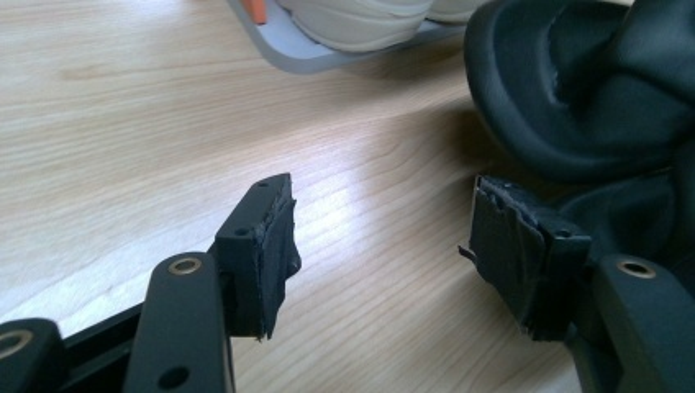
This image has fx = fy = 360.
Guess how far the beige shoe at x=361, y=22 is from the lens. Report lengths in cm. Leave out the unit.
19.5
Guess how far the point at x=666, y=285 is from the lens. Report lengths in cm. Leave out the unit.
6.2
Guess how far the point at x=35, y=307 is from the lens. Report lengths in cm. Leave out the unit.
12.8
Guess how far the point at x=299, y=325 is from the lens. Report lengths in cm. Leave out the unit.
15.5
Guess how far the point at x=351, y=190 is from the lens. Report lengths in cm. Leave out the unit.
19.2
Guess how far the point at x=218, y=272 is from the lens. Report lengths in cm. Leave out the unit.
7.1
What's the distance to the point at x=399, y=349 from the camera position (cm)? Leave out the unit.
16.4
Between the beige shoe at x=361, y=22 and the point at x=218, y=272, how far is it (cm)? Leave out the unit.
17.0
